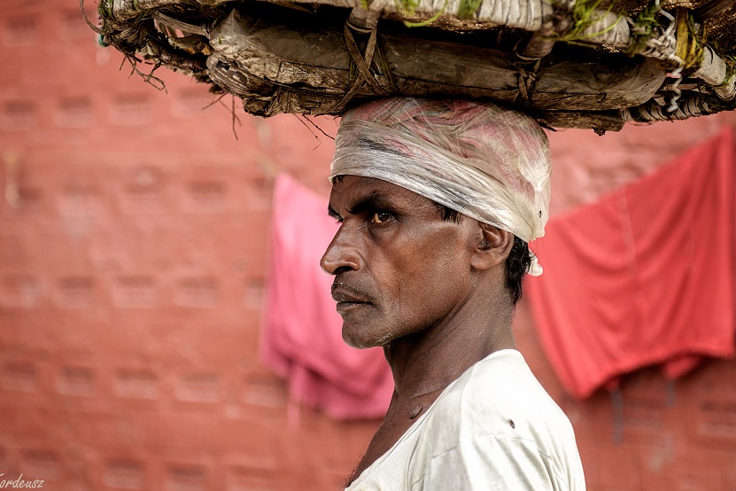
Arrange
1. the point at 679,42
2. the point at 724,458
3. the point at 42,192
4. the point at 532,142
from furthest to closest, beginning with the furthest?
the point at 42,192 > the point at 724,458 > the point at 532,142 > the point at 679,42

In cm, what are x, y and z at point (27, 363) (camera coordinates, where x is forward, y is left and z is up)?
(581, 245, -85)

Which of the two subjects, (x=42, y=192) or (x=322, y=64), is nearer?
(x=322, y=64)

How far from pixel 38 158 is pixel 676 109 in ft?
16.3

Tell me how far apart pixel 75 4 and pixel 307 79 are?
4.49m

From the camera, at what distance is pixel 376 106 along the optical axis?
5.86 feet

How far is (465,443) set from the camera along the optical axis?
4.87 ft

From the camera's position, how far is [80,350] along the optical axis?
222 inches

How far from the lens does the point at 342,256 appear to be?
1813 millimetres

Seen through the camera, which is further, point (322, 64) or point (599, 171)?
point (599, 171)

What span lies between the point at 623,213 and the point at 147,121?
3069mm

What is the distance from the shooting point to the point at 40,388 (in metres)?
5.76

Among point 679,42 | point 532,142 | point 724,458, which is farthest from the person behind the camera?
point 724,458

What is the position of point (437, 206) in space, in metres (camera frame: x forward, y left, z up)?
(1.75, -0.15, 0.08)

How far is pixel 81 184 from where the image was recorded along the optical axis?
18.4 feet

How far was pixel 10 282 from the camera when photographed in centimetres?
585

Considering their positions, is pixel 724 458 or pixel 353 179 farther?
pixel 724 458

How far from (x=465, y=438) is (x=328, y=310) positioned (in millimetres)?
3283

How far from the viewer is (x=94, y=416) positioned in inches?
221

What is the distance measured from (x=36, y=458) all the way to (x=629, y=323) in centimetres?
416

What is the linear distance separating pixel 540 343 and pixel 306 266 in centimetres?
139

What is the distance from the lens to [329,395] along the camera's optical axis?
494 cm

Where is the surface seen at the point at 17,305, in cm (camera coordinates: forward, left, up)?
(584, 254, -43)
